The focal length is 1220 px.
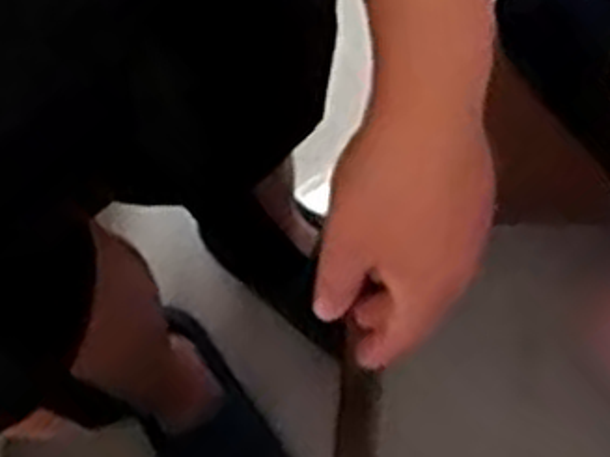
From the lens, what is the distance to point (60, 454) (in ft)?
4.600

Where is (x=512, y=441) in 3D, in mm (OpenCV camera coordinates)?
(135, 138, 794)

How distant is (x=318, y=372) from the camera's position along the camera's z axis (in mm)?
1275

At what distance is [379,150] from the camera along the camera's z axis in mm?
525

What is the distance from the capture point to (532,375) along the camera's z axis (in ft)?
2.593

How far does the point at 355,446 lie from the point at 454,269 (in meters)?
0.218

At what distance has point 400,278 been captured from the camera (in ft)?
1.823

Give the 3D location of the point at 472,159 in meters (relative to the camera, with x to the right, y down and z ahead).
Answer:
(0.073, -0.030, 0.530)

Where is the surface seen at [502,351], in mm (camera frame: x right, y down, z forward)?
(129, 80, 794)

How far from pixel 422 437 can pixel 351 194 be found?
1.003 ft

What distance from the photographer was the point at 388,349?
1.940 feet

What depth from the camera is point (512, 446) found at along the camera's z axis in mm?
795

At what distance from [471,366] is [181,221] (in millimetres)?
600

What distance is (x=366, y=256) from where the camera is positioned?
21.86 inches

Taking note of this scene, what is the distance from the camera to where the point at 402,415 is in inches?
31.63
